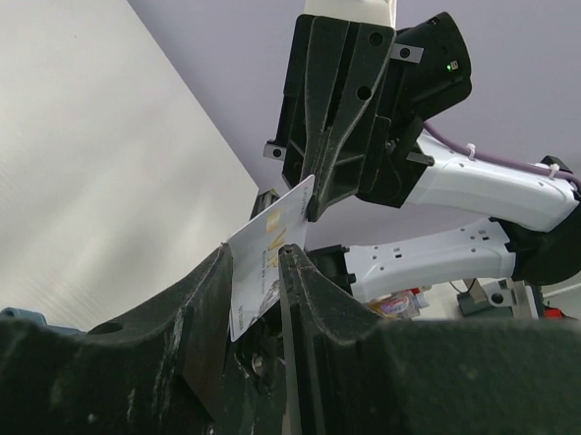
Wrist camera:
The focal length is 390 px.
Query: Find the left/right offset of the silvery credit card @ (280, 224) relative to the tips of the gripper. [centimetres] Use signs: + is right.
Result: +1
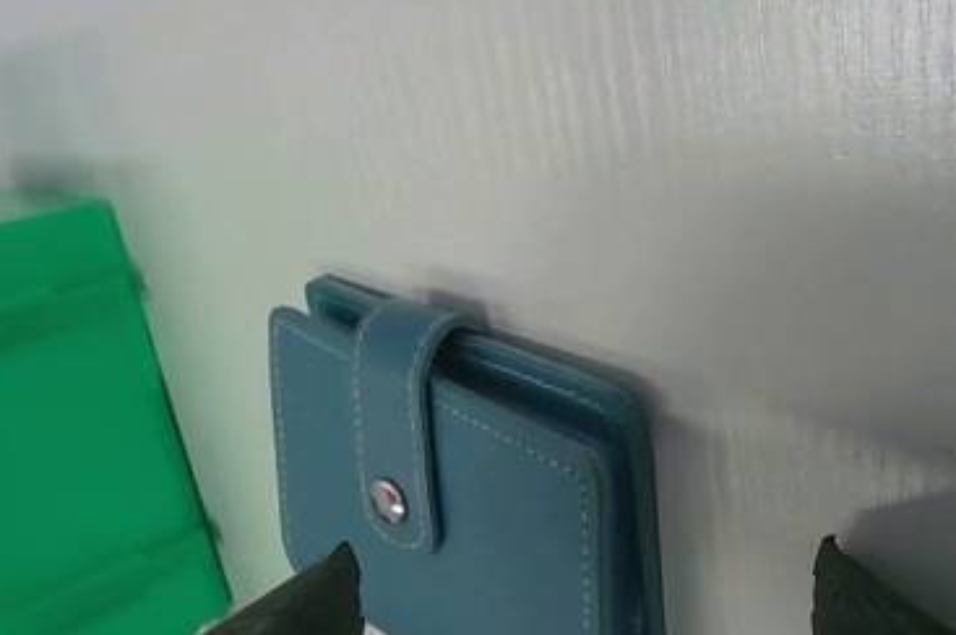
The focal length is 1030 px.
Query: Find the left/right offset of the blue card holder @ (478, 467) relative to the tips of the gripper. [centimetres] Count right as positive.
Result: -2
